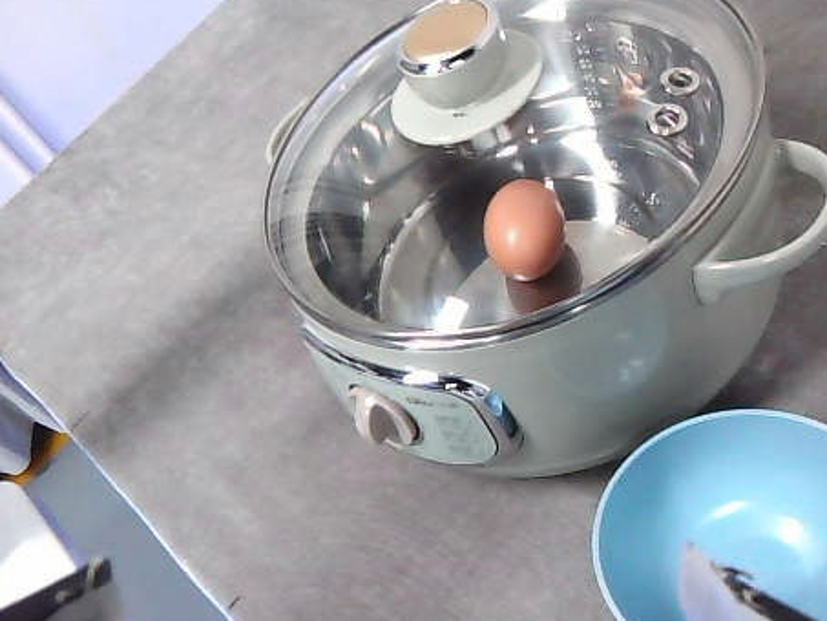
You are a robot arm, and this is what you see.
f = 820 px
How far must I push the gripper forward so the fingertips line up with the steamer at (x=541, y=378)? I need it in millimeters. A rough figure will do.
approximately 213 millimetres
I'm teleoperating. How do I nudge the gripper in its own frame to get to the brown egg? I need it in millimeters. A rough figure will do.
right 59 millimetres, up 13 millimetres, forward 308 millimetres
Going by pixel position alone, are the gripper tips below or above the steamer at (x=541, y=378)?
below
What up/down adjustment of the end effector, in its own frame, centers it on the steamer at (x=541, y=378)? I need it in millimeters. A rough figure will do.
down 35 millimetres
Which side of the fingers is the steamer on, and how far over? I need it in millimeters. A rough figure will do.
right 56 millimetres
